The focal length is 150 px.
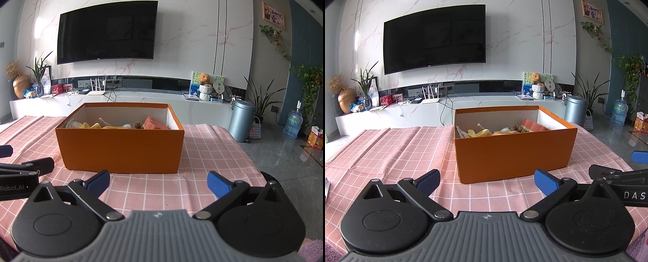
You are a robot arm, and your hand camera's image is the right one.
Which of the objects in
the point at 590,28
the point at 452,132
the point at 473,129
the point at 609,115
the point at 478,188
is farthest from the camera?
the point at 609,115

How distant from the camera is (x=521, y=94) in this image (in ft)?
5.72

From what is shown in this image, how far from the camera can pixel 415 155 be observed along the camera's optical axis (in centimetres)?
43.4

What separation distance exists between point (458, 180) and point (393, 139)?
38.1 cm

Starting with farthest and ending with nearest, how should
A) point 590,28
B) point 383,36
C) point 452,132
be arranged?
point 590,28, point 383,36, point 452,132

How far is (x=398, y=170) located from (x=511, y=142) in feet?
1.04

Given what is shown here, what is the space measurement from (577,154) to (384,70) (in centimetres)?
197.7

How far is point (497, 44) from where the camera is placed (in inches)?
57.60

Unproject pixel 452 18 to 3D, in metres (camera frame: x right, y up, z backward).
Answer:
(-0.367, 1.228, -1.202)

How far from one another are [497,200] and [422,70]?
1.71 m

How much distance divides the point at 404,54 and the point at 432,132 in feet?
4.45

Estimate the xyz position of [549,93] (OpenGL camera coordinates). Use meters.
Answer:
(0.729, 0.493, -1.620)

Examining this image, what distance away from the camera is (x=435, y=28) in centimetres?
123.7

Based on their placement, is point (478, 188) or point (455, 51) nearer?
point (478, 188)

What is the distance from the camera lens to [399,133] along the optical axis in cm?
57.7

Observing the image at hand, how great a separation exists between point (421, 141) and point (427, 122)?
3.636ft

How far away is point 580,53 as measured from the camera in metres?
1.51

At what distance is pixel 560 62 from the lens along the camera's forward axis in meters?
1.56

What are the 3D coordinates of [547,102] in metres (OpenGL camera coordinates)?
(0.660, 0.351, -1.536)

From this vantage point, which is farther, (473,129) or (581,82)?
(581,82)

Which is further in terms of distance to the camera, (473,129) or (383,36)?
(383,36)

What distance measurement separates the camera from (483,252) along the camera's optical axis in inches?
1.64

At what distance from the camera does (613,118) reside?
1790 mm
